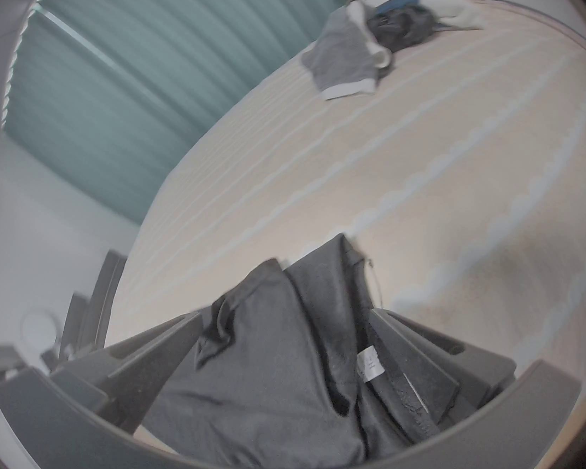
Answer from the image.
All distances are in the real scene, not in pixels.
point [137, 92] to point [365, 331] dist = 193.1 cm
depth margin point [246, 296] over point [289, 364] = 5.9 cm
proximity winner point [137, 92] vs point [124, 183] = point [137, 92]
measured depth of point [365, 331] = 11.6 cm
